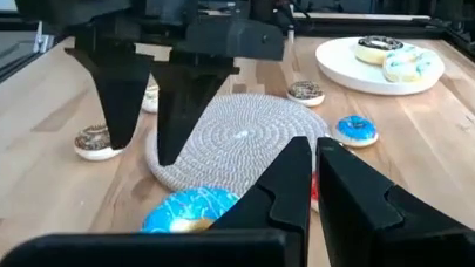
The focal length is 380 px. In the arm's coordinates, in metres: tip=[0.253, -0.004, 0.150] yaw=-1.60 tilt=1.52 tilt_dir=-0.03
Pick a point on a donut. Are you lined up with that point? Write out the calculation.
Donut: pixel (355, 132)
Going straight down, the gripper lands: below the image
Gap right in the image ≈ 0.072 m
Gap up in the image ≈ 0.263 m
Image right, in the arm's axes = (cos(yaw), sin(yaw)) = (cos(-1.60), sin(-1.60)) = (-0.029, -1.000)
Image up, in the arm's axes = (-sin(yaw), cos(yaw)) = (1.000, -0.029)
Move = gap right · image right + gap up · image up = 0.072 · (-0.029, -1.000) + 0.263 · (1.000, -0.029) = (0.261, -0.080) m
New position = tip + move = (0.253, -0.004) + (0.261, -0.080) = (0.514, -0.084) m
Length of the move = √(0.261² + (-0.080)²) = 0.273 m
Lined up (within 0.02 m)? 0.273 ≥ 0.02, so no
